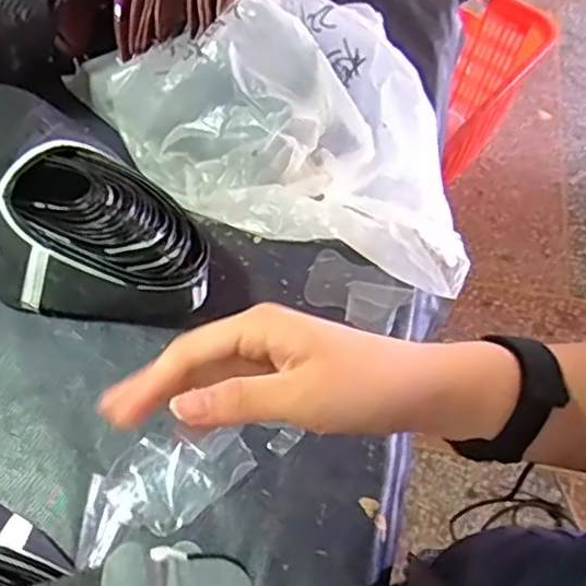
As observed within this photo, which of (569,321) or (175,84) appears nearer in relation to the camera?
(175,84)

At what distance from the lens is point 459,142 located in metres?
1.427

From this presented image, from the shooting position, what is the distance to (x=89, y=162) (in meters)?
0.580

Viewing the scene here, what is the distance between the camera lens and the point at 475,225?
66.76 inches

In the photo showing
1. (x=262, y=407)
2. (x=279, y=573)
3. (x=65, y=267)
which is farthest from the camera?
(x=65, y=267)

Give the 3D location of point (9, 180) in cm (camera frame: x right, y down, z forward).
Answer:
(-23.9, -9.3, 56.0)

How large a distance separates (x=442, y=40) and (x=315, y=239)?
0.427 m

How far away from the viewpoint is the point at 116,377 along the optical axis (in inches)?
21.91

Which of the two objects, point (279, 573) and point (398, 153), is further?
point (398, 153)

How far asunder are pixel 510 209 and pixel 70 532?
4.881 ft

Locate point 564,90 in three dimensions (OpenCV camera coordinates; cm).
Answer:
(76.9, -56.9, 199.6)

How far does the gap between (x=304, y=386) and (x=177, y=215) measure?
32.9 centimetres

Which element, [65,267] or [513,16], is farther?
[513,16]

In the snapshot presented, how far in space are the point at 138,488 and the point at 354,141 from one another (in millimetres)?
417

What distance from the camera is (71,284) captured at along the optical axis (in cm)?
55.6

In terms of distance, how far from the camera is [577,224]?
1716 millimetres

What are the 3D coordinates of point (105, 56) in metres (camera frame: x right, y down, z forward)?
(-0.205, -0.255, 0.741)

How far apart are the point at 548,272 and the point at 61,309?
1342 millimetres

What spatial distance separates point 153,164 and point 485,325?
3.511 feet

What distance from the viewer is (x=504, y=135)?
188.2 cm

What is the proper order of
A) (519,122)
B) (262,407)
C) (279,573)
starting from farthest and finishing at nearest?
1. (519,122)
2. (279,573)
3. (262,407)

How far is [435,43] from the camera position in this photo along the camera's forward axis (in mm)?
893

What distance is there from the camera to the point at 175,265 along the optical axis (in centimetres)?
54.0
